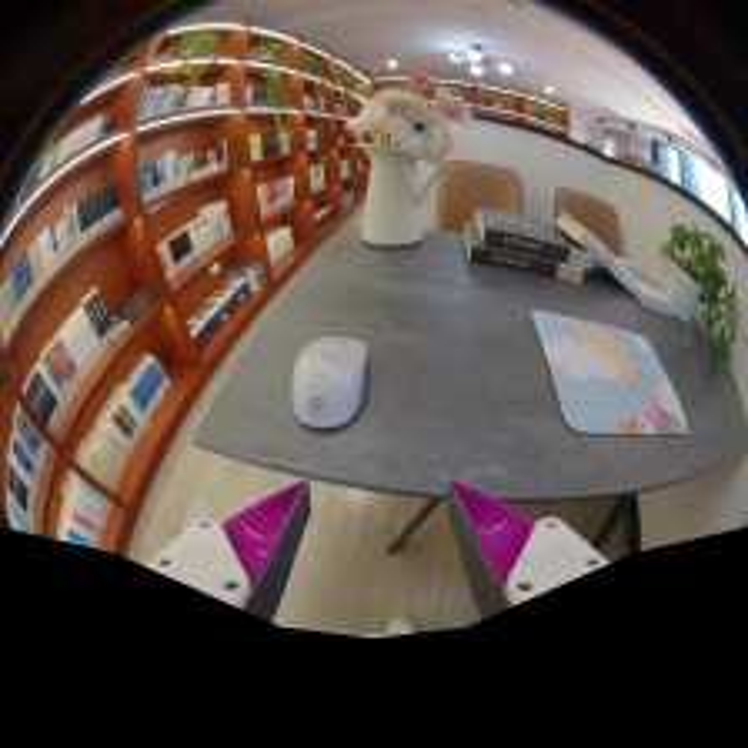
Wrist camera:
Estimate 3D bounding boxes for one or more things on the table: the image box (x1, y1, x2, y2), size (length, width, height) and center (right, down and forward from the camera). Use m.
- white computer mouse: [291, 337, 367, 427]; [0.093, 0.060, 0.042]; [-0.038, 0.004, 0.268] m

